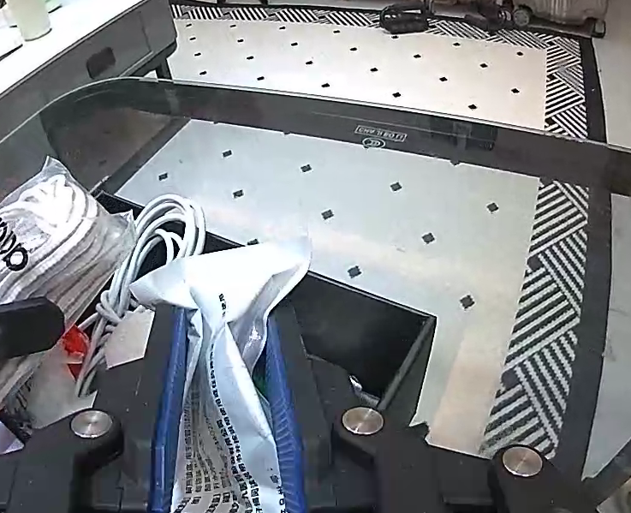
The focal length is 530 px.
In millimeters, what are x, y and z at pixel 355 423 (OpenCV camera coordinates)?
(7, 27, 83)

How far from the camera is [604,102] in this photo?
45.98 inches

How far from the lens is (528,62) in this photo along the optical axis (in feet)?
4.352

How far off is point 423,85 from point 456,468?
131.4cm

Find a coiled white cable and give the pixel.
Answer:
[168,240]

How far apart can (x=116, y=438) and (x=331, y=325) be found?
149 mm

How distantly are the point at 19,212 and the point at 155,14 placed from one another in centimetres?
105.3

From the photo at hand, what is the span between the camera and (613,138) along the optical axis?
106.2cm

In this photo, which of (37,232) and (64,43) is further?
(64,43)

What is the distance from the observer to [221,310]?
11.4cm

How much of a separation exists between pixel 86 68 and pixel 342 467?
3.324 ft

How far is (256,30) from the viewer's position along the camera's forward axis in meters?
1.628

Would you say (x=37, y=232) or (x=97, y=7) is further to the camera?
(x=97, y=7)

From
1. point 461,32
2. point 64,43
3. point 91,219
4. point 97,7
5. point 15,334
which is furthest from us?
point 461,32

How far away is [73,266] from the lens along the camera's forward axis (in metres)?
0.146

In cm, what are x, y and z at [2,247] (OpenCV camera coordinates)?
(-9.6, -0.1, 14.1)

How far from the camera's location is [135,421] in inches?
3.16

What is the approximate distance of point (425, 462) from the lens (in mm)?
76
